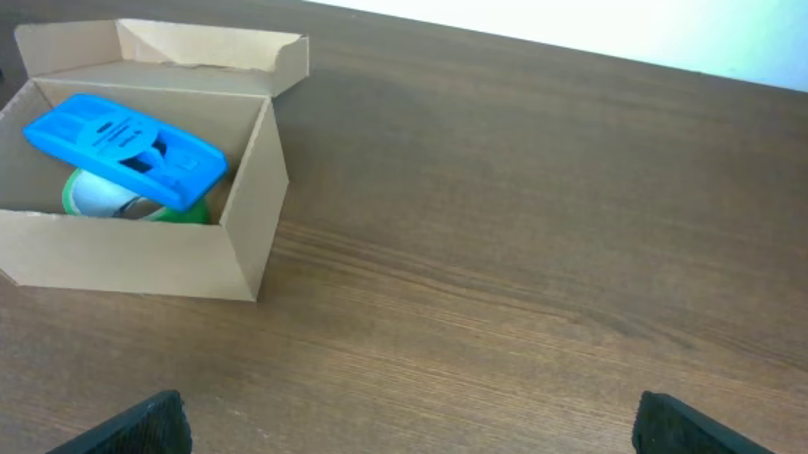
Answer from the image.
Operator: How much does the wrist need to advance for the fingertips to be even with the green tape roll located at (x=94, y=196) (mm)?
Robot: 265 mm
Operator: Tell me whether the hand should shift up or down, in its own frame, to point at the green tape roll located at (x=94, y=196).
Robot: down
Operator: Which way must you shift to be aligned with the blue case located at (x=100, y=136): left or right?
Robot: left
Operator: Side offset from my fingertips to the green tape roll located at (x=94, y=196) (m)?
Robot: left by 0.248 m
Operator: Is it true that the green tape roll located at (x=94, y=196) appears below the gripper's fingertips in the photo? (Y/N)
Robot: N
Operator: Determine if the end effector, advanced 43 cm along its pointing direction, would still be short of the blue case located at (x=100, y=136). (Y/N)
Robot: N
